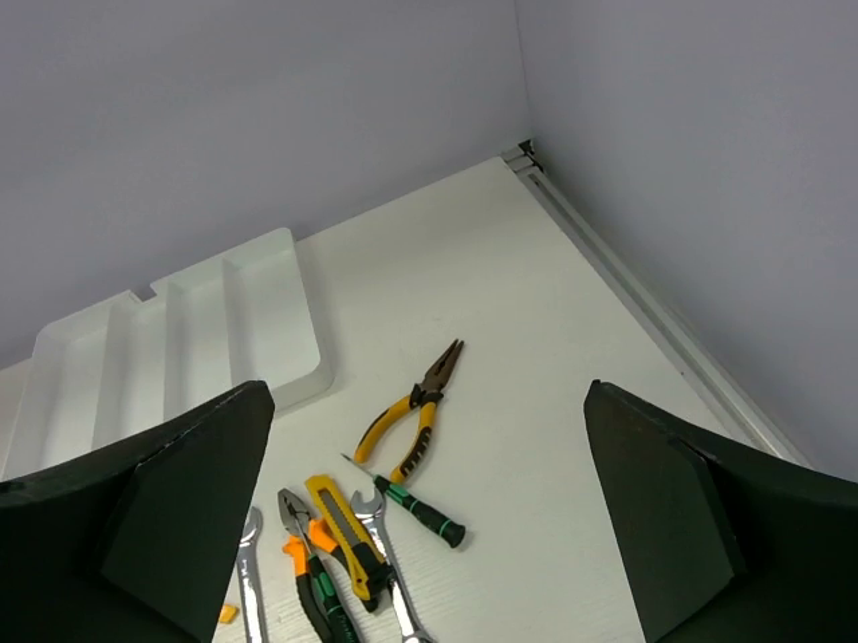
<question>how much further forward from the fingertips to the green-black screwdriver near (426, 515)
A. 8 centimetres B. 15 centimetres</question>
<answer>A.</answer>
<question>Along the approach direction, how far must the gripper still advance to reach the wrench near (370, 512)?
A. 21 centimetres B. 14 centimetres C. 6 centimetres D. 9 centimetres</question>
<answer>D.</answer>
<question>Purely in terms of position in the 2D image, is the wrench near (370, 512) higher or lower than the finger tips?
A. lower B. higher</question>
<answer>A.</answer>
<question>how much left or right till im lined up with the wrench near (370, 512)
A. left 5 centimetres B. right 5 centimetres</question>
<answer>A.</answer>
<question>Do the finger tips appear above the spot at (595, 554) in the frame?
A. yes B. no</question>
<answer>A.</answer>
